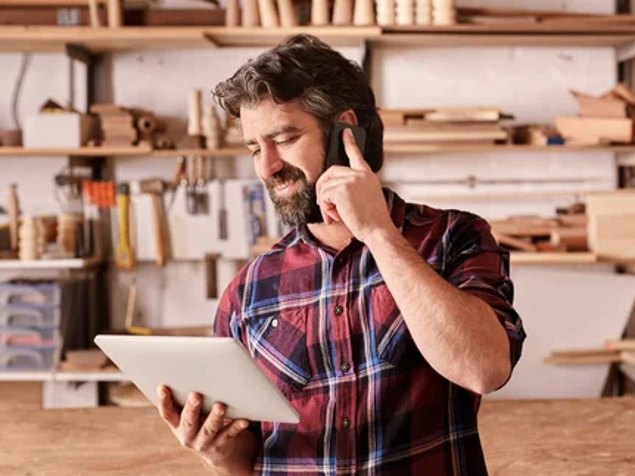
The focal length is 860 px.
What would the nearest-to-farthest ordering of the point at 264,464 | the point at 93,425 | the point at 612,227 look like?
1. the point at 264,464
2. the point at 93,425
3. the point at 612,227

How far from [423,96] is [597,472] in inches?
94.1

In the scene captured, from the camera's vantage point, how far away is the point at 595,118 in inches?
144

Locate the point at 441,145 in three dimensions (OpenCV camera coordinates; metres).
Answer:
(0.53, -0.40, 3.69)

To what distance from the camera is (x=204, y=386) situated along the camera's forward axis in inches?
57.3

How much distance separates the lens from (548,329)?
3.90m

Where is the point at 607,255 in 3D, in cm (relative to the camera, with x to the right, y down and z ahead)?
(123, 7, 361)

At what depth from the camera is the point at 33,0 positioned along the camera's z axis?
3.82 meters

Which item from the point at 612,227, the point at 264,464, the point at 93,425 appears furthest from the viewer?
the point at 612,227

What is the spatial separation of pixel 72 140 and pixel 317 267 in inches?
95.2

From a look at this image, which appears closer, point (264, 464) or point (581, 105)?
point (264, 464)

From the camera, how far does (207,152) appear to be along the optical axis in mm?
3825

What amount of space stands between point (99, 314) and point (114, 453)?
6.21 ft

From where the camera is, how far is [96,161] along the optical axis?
161 inches

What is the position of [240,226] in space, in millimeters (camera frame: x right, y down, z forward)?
(-357, -55, 4016)

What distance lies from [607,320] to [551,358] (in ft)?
1.02

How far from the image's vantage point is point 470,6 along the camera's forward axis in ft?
13.2

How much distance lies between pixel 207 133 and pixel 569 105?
1.71m

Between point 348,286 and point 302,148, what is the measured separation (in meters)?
0.27

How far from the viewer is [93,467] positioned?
212 centimetres

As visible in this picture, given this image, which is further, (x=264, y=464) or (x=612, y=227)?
(x=612, y=227)

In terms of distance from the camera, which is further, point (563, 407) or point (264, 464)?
point (563, 407)

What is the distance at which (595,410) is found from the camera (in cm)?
251
